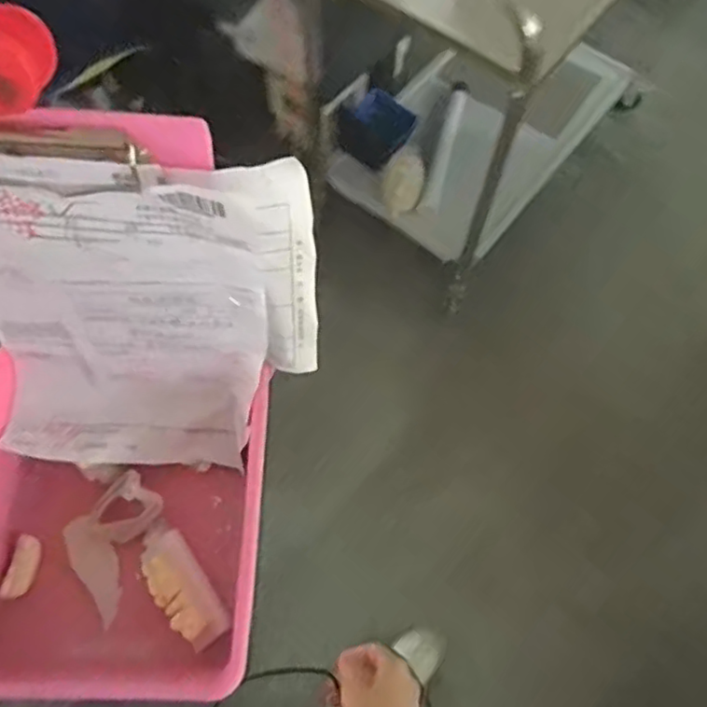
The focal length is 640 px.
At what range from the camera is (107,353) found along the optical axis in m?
0.360

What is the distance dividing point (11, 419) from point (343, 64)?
4.551ft

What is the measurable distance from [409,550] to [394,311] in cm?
58.0

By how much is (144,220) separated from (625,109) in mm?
2121

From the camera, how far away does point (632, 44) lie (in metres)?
1.870

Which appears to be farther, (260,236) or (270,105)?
(270,105)

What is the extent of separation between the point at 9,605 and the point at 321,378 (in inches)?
47.63

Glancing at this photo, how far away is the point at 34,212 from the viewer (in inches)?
10.85

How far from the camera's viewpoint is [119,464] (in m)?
0.375

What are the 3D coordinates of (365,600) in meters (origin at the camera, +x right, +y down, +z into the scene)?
(0.025, 0.531, 1.402)

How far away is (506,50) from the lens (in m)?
1.340

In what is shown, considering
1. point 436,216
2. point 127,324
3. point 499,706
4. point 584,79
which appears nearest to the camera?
point 127,324

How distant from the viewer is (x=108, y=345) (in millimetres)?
355

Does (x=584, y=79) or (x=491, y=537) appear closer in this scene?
(x=491, y=537)

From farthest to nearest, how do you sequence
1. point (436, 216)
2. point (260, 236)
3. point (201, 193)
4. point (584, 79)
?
point (584, 79) > point (436, 216) > point (260, 236) > point (201, 193)

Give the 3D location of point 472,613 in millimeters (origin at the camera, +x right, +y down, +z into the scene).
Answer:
(271, 590, 1476)

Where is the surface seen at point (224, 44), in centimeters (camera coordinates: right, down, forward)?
(-34.4, -82.3, 168.9)

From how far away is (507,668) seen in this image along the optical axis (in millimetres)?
1441

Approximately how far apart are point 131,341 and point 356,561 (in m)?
1.206

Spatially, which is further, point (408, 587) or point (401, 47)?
point (401, 47)

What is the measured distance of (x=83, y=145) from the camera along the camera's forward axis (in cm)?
25.3

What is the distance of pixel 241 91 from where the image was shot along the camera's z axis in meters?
1.835

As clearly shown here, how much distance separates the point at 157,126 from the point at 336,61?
4.616 feet
